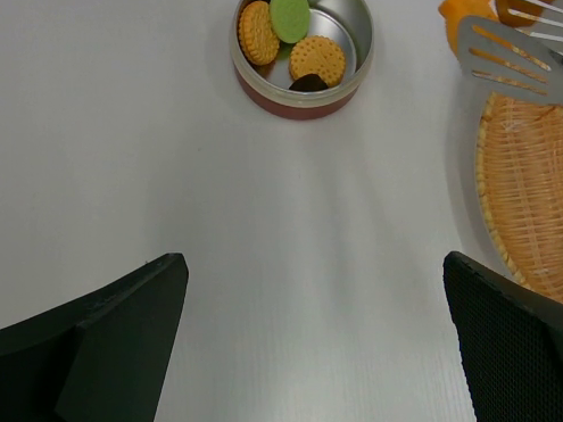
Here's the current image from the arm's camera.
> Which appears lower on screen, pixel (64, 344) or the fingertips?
pixel (64, 344)
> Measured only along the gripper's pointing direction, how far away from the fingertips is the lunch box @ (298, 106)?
209 mm
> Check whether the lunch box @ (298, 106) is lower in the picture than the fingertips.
no
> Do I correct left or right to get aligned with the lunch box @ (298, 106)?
left
